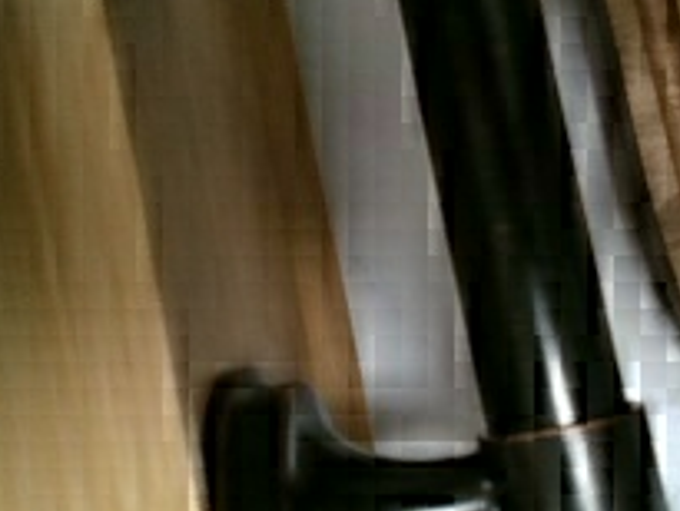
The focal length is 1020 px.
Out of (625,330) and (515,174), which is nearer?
(515,174)

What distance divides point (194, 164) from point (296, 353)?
55 mm

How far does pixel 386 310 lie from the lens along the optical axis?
0.241 metres

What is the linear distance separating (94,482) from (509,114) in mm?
75

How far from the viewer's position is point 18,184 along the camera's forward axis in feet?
0.384

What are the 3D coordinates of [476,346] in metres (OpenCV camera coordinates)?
(0.020, 0.014, 0.152)

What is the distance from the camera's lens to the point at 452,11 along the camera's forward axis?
147 millimetres

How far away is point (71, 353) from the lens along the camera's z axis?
11.5cm

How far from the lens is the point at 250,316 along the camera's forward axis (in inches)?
6.69

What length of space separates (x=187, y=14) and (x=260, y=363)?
0.057 metres

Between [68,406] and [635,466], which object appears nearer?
[68,406]

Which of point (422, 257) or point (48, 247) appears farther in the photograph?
point (422, 257)

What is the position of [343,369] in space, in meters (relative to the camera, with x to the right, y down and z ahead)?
(0.001, 0.025, 0.230)

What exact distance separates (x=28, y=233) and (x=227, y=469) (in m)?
0.041

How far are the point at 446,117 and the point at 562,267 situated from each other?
0.091 ft

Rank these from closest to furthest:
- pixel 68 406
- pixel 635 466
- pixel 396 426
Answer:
pixel 68 406 → pixel 635 466 → pixel 396 426

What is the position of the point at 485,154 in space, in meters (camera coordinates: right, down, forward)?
(0.021, -0.015, 0.148)

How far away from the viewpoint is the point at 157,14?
0.476 ft

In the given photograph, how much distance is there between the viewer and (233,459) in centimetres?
13.8

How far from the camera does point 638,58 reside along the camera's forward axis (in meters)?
0.219

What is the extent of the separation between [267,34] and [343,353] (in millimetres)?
73

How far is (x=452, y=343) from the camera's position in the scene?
23.8 cm

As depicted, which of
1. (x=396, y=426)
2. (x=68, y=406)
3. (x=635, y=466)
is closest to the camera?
(x=68, y=406)
